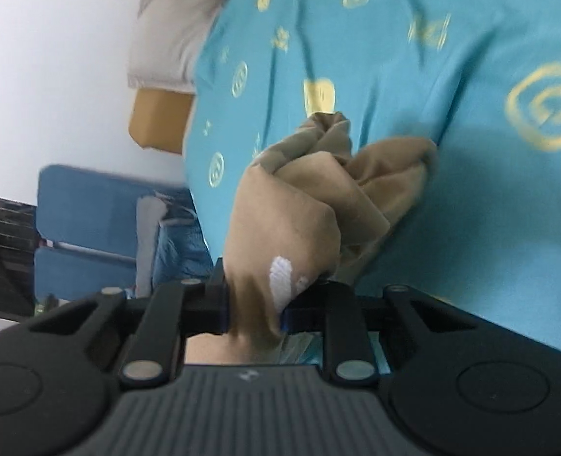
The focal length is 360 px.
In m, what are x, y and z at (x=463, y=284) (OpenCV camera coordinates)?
(0.131, 0.044, 0.237)

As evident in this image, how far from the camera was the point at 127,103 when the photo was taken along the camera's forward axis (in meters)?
1.222

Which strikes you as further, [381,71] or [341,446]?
[381,71]

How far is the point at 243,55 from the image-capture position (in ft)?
2.373

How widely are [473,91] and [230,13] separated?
83.0 cm

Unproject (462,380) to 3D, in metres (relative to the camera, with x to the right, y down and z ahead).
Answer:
(0.032, 0.028, 0.054)

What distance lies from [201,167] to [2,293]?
1.584 metres

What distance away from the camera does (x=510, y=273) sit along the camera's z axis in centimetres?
20.3

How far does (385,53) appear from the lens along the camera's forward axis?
0.348 metres

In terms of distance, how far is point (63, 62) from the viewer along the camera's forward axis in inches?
41.32

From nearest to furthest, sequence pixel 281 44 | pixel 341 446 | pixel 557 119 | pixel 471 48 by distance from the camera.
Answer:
pixel 341 446, pixel 557 119, pixel 471 48, pixel 281 44

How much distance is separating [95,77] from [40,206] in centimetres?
59.6

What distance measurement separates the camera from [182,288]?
0.314ft

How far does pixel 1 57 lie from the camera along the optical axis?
940 millimetres

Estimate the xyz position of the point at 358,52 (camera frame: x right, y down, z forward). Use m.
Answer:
(0.097, -0.206, 0.390)

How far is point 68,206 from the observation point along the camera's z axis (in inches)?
52.27

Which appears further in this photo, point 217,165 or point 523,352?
point 217,165

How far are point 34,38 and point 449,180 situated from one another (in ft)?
4.551

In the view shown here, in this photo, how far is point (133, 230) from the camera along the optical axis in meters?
1.466

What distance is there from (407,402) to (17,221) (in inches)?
71.08

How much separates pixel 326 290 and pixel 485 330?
46 millimetres

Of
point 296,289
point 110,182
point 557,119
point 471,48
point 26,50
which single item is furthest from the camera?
point 110,182

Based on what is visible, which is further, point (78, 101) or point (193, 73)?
point (78, 101)
